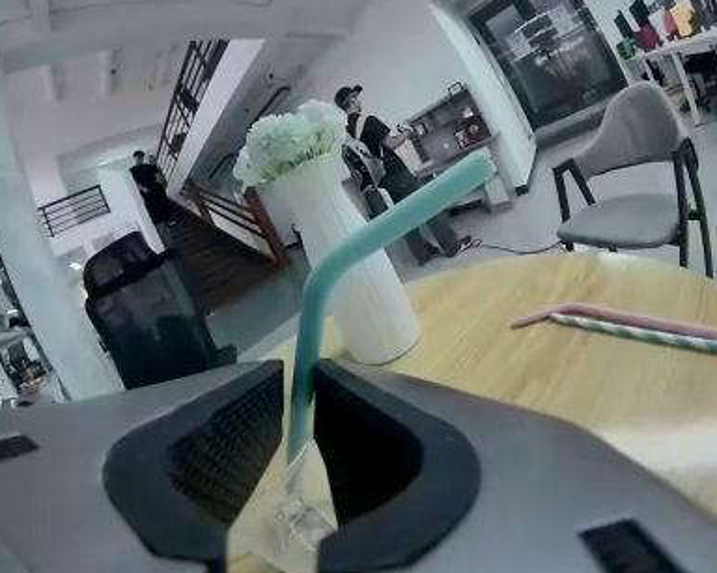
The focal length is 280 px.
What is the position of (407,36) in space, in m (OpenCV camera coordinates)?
(0.730, -2.792, 2.504)

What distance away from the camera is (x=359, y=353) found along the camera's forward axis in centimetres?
33.9

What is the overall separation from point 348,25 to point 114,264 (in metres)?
3.875

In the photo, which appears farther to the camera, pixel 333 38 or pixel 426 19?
pixel 333 38

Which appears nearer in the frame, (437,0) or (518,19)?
(437,0)

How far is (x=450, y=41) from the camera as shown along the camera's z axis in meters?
2.341

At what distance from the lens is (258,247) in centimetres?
445.5

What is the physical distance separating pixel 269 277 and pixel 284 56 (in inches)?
128.13

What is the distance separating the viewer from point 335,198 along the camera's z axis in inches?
11.37

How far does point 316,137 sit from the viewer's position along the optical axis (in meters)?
0.258

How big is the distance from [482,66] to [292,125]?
13.589 ft

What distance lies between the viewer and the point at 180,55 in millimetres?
2672

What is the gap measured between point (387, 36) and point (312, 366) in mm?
3894

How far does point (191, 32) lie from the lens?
4.676 feet

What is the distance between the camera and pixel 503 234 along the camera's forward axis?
2.414 m

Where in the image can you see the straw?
[385,219]

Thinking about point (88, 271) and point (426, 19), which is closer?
point (88, 271)

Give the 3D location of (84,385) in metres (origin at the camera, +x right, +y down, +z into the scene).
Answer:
(-1.244, 0.559, 0.963)
